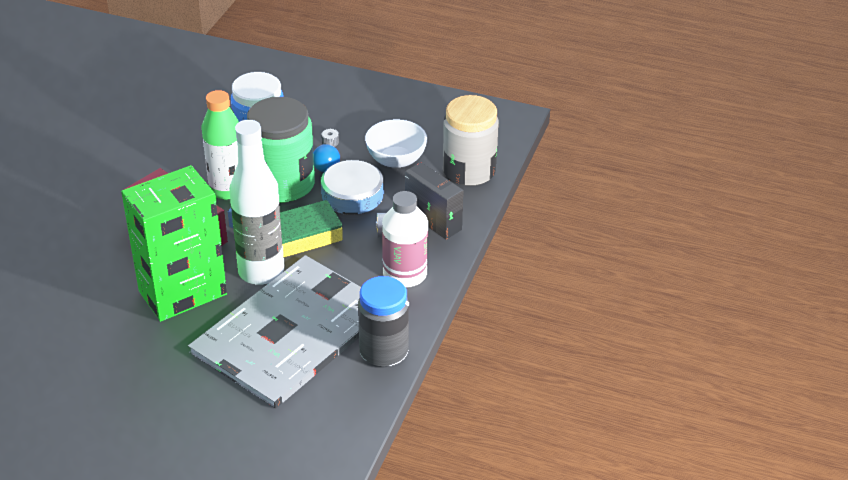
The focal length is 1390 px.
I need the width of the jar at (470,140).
0.07 meters

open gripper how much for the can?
0.08 meters

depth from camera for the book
1.72 meters

